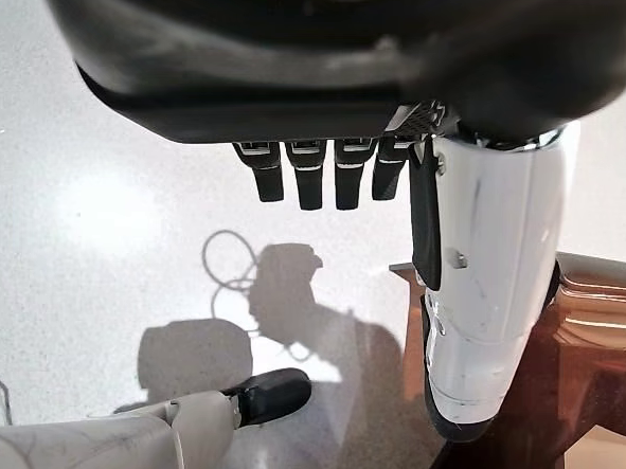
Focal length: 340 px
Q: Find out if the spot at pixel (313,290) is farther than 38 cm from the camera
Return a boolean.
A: True
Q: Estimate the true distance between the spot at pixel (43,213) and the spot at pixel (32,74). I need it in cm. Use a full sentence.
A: As the crow flies, the spot at pixel (43,213) to the spot at pixel (32,74) is 26.1 cm.
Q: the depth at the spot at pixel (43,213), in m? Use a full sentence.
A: From the lens, the spot at pixel (43,213) is about 0.546 m away.
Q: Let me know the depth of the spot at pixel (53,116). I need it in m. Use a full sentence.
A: The camera sees the spot at pixel (53,116) at a depth of 0.592 m.
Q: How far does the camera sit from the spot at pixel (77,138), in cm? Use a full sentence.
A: The spot at pixel (77,138) appears at a camera distance of 58.8 cm.
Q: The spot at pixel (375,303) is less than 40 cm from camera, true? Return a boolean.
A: False
